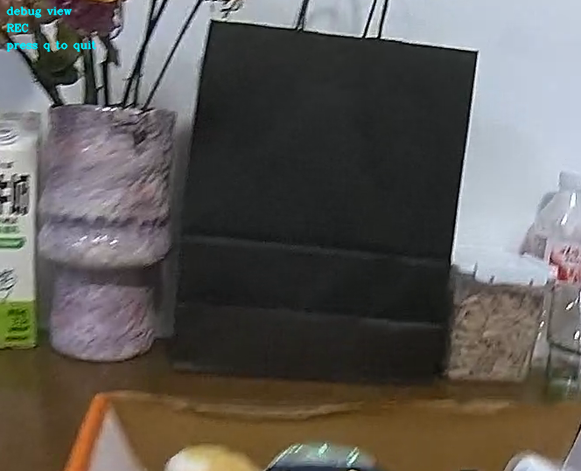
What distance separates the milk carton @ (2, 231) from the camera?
60.2 cm
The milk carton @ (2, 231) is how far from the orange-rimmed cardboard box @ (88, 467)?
38.0 cm
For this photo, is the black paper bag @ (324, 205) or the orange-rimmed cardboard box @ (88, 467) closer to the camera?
The orange-rimmed cardboard box
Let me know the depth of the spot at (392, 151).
59.1 cm
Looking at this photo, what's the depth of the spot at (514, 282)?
61.6 cm
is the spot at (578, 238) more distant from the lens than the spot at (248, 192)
Yep
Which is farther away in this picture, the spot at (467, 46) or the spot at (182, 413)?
The spot at (467, 46)
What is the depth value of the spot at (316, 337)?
60.9 cm
